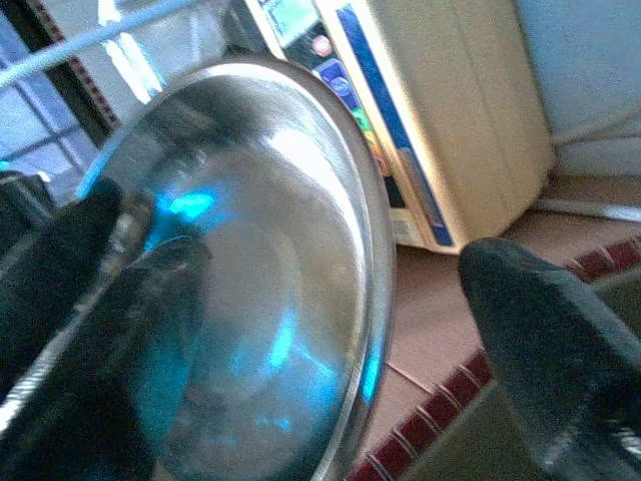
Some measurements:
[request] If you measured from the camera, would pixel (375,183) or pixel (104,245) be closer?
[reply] Pixel (375,183).
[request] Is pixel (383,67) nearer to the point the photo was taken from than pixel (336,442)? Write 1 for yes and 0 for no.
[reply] 0
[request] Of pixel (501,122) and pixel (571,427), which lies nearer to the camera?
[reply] Pixel (571,427).
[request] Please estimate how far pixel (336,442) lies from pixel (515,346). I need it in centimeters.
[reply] Roughly 4.1 centimetres.
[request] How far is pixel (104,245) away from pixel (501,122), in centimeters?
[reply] Roughly 29.6 centimetres.
